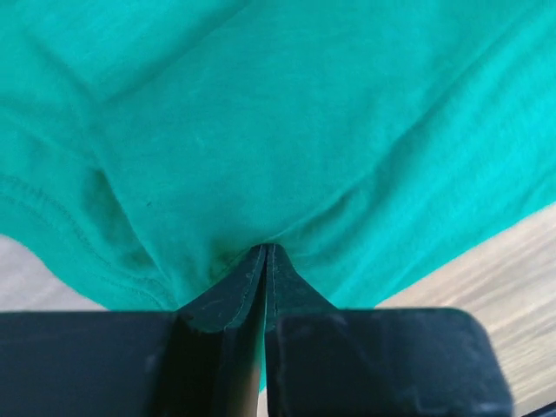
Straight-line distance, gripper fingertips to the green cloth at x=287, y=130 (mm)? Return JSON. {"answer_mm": 52}
